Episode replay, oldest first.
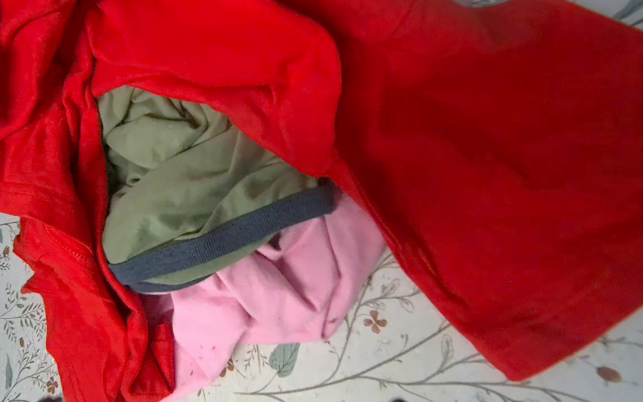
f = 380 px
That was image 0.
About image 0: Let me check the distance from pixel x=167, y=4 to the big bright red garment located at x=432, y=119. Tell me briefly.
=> About 16.3 cm, straight-line.
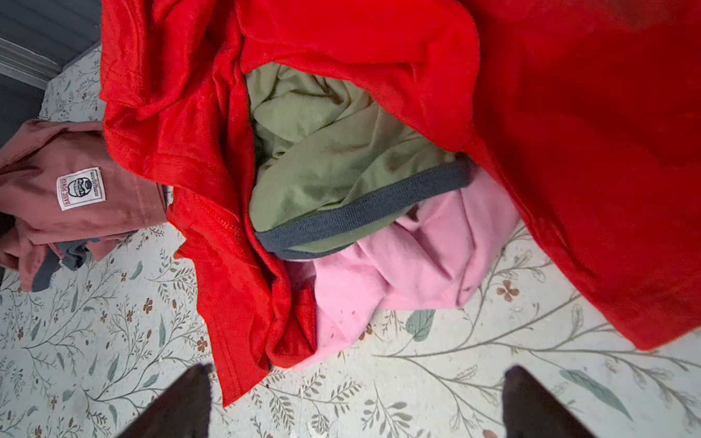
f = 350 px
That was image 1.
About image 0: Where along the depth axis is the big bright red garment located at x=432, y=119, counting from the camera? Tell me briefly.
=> Close to 24.6 cm.
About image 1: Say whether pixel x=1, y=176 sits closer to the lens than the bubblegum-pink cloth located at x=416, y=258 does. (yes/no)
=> no
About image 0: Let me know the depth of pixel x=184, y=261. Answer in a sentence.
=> The camera is 21.3 cm from pixel x=184, y=261.
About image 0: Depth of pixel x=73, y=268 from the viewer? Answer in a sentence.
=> I'd say 21.1 cm.
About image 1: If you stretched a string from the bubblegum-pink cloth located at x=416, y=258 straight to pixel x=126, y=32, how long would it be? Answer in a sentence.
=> It comes to 21.8 cm.
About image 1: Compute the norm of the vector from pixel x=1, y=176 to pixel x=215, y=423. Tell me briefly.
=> roughly 31.6 cm
